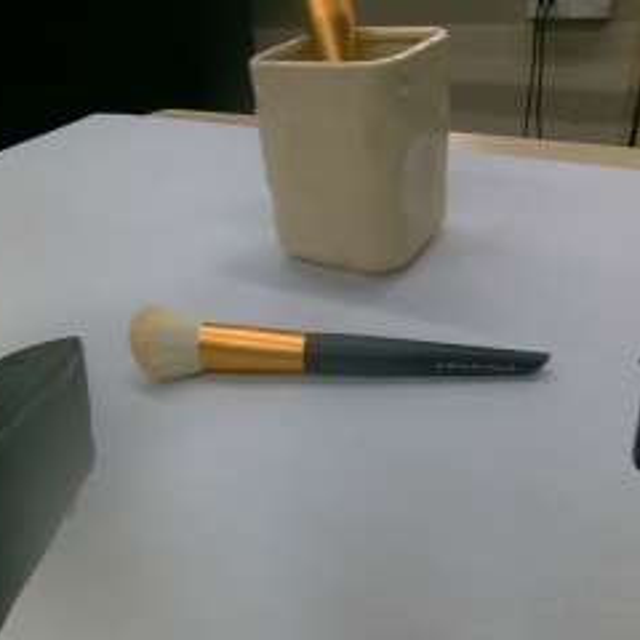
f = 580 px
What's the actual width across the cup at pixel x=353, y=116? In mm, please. 95 mm.
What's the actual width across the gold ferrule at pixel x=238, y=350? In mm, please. 18 mm.
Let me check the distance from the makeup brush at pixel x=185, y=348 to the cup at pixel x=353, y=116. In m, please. 0.126 m.
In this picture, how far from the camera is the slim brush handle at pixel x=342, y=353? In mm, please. 241 mm.
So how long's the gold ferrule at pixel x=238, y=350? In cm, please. 4.5 cm.
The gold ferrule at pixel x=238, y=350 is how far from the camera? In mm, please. 248 mm.
